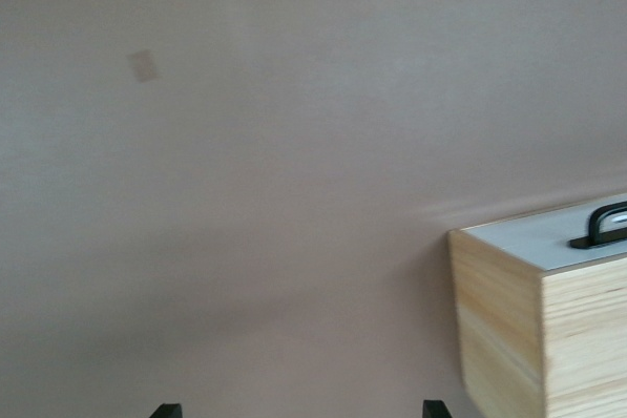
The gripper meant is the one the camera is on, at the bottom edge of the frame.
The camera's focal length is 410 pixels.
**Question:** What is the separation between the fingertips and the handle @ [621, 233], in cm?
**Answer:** 38.6 centimetres

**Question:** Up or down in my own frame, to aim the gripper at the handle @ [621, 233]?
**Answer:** up

